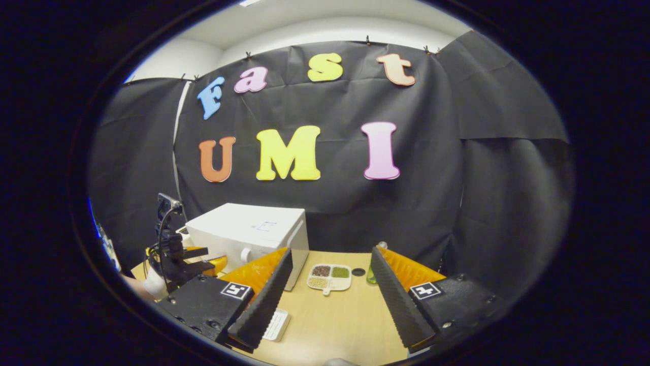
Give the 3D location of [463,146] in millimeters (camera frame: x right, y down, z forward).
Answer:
(694, -233, 586)

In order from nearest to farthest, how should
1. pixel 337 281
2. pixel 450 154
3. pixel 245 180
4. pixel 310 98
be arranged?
pixel 337 281
pixel 450 154
pixel 310 98
pixel 245 180

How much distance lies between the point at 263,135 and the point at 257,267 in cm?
85.5

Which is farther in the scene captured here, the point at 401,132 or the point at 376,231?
the point at 376,231

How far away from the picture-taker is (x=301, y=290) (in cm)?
43.8

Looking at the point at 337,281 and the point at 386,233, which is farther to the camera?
the point at 386,233

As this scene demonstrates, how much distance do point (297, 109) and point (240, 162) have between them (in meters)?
0.461

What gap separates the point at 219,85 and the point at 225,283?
51.20 inches

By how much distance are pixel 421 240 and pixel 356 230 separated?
374mm

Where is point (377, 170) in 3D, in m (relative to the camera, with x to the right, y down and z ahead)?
(0.231, -0.089, 0.723)

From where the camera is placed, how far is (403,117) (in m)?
0.657

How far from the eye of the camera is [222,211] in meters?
0.597

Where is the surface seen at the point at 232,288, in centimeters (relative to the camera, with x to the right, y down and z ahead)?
(-5.3, 6.4, 6.2)

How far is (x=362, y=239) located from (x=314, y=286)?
413 millimetres

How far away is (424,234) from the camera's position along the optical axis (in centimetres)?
72.1

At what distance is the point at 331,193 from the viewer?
2.556 feet

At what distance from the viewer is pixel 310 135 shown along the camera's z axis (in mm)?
772

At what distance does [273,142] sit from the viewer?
0.803 meters

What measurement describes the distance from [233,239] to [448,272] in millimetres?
1041

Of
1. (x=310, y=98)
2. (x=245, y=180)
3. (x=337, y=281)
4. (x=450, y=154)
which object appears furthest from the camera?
(x=245, y=180)

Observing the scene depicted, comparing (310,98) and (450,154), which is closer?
(450,154)

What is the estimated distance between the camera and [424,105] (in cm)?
62.3

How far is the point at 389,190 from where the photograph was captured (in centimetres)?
72.7
